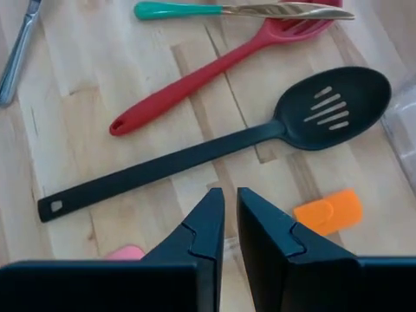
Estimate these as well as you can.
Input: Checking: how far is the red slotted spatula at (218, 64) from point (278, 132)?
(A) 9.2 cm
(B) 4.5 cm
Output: A
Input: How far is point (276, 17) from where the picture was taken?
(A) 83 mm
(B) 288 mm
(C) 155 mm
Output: B
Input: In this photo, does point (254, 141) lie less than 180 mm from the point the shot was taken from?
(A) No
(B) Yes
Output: A
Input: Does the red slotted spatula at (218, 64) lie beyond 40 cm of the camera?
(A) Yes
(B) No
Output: B
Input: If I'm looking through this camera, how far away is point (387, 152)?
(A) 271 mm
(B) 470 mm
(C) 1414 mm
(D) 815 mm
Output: A
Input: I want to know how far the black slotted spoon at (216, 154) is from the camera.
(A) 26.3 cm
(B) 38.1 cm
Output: A
